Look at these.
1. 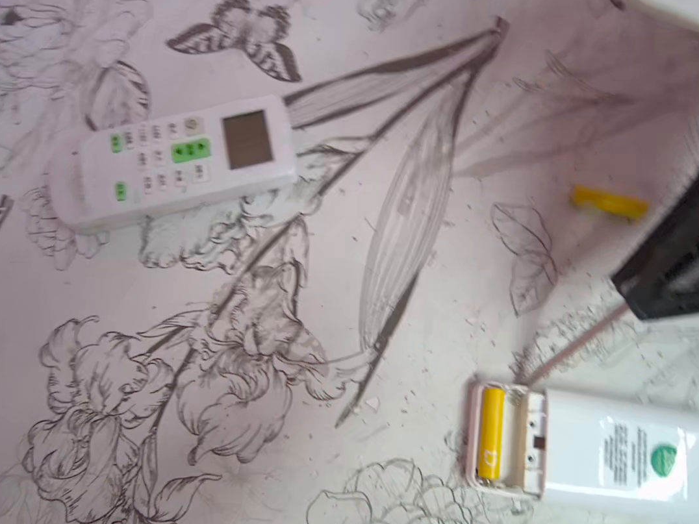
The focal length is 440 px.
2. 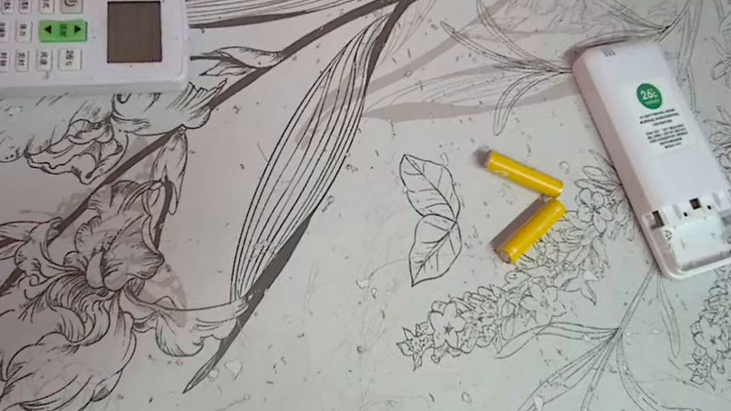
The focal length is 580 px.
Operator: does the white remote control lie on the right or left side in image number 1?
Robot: left
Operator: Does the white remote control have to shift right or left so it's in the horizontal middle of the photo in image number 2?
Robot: left
